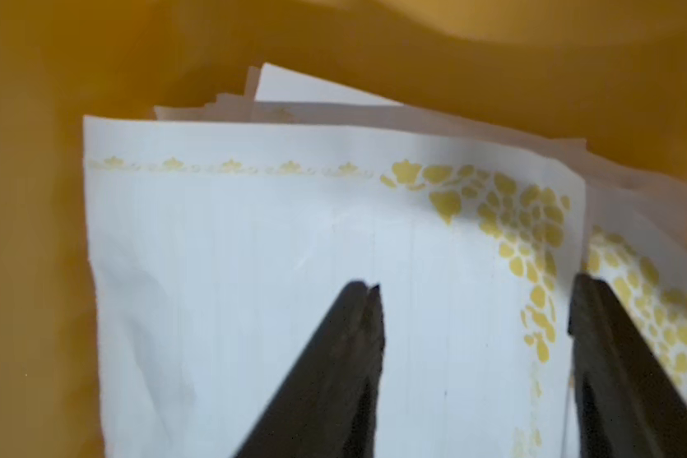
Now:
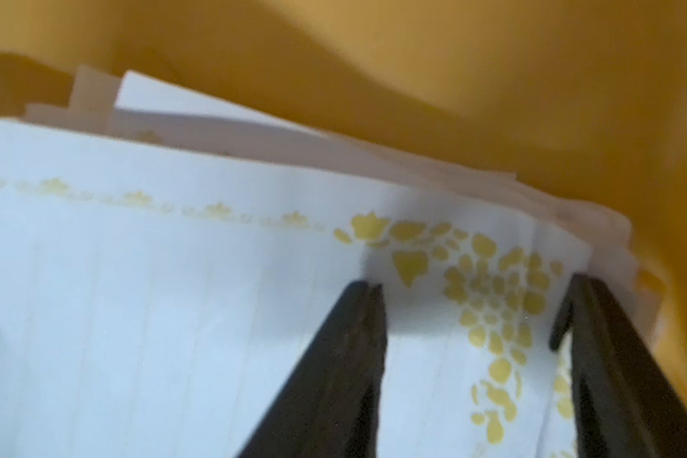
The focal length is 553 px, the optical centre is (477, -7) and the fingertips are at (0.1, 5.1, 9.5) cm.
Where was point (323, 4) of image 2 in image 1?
[447, 6]
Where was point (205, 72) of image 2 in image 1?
[354, 62]
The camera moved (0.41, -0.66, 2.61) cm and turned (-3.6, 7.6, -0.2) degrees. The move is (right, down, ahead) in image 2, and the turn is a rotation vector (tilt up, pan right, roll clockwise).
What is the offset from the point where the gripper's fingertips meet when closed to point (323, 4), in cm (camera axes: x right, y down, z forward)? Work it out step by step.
In image 1: (447, 6)
Lens distortion: small
With the camera's turn undone = (447, 6) rotated by (3.6, -7.6, 0.2) degrees = (372, -29)
Parallax in x = 372 - 323 = 49 px
Pixels from centre = 372 - 477 = -105 px
Depth = (focal length × move right - pixels from centre × move ahead) / parallax = (553 × 0.41 - (-105) × 2.61) / 49 = (226.73 - (-274.05)) / 49 = 500.78 / 49 = 10.2 cm
Right of the camera = (x - centre x) × depth / focal length = (323 - 477) × 10.2 / 553 = -2.8 cm
Down from the camera = (y - centre y) × depth / focal length = (4 - (-7)) × 10.2 / 553 = 0.2 cm
From the fingertips = (right, down, depth) - fingertips = (-2.8, 0.2, 10.2) - (0.1, 5.1, 9.5) = (-2.9, -4.9, 0.7) cm
Would closing now pinch that exact spot? no
